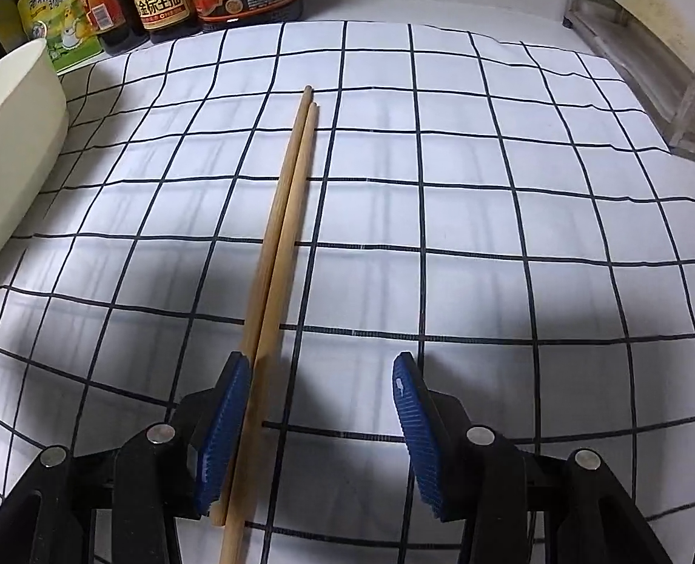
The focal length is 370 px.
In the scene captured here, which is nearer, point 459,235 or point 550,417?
point 550,417

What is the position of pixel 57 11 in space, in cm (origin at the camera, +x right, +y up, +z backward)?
(-34.7, 33.6, -25.6)

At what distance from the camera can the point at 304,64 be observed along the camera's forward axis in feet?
0.726

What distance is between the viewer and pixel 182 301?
5.92 inches

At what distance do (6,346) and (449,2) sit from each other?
46.8 centimetres

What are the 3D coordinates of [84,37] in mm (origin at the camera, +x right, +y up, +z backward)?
(-310, 298, -291)

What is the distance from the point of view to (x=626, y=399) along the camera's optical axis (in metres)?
0.116

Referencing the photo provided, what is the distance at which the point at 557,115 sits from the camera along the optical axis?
0.189m

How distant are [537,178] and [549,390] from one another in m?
0.107

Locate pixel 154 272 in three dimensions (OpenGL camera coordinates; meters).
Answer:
(-0.090, 0.004, -0.158)

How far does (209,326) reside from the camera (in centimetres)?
14.5

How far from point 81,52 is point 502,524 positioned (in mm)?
540

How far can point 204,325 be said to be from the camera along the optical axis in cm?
14.5

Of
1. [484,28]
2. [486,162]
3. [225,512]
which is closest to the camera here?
[225,512]

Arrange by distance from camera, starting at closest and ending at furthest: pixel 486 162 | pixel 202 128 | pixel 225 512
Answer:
pixel 225 512 → pixel 486 162 → pixel 202 128

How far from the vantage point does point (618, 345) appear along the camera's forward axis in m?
0.127

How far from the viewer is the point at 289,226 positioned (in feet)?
0.536

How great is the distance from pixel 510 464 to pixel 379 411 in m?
0.064

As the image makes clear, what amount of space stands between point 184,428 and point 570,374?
0.447 feet

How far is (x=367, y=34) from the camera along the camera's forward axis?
0.221 metres

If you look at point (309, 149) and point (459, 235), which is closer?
point (459, 235)

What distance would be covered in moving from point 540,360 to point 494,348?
2.0 centimetres

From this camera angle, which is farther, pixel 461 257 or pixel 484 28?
pixel 484 28
